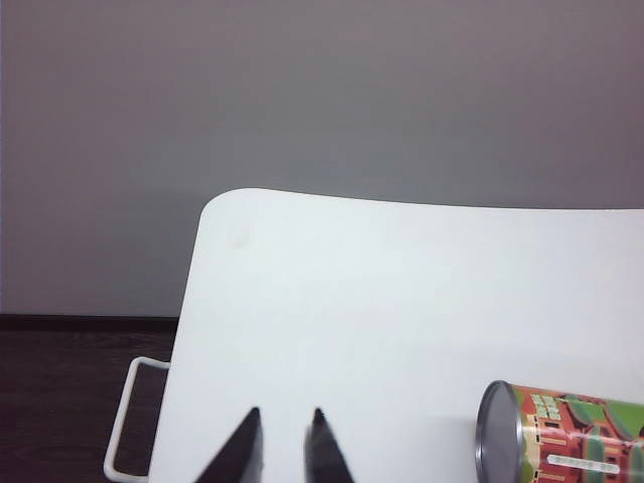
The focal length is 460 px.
camera to the surface at column 323, row 192 distance pls
Report lengths in cm.
The camera is 86.1 cm from the surface at column 323, row 192.

What depth would a depth sensor at the camera report for the desk seen at column 382, row 303 in cm?
Somewhere near 36.6 cm.

What's the depth of the surface at column 518, row 446 in this frame in cm?
The camera is 22.1 cm from the surface at column 518, row 446.

In this picture, how far from the camera is the surface at column 603, row 52 in cm?
Estimated at 69.5 cm.

